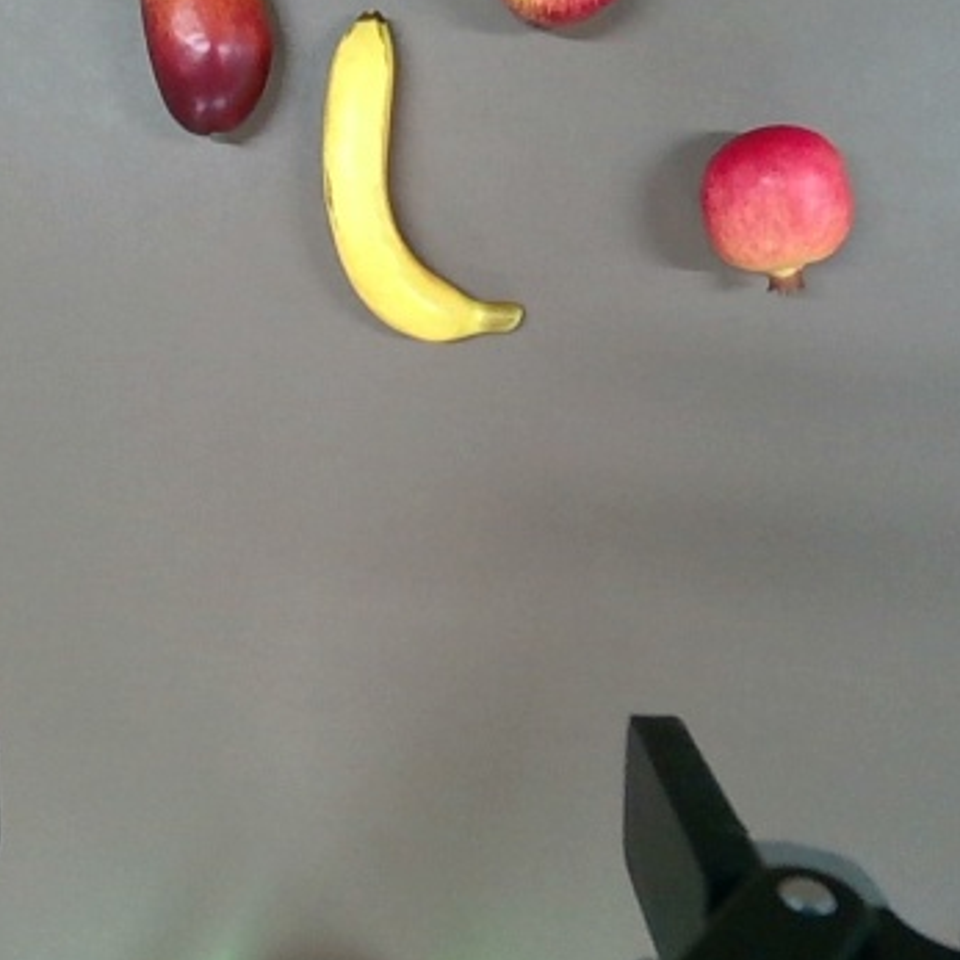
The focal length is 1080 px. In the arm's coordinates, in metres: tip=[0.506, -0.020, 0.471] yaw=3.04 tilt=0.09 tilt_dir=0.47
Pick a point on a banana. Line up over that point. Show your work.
Banana: at (402, 291)
Going straight down, the gripper lands at: (422, 359)
Gap right in the image ≈ -0.009 m
Gap up in the image ≈ 0.043 m
Image right, in the arm's axes = (cos(yaw), sin(yaw)) = (cos(3.04), sin(3.04)) = (-0.995, 0.101)
Image up, in the arm's axes = (-sin(yaw), cos(yaw)) = (-0.101, -0.995)
Move = gap right * image right + gap up * image up = -0.009 * (-0.995, 0.101) + 0.043 * (-0.101, -0.995) = (0.005, -0.044) m
New position = tip + move = (0.506, -0.020) + (0.005, -0.044) = (0.511, -0.064) m
Distance to move = sqrt(0.005^2 + (-0.044)^2) = 0.044 m
Lined up before moving (within 0.02 m)? 0.044 >= 0.02, so no
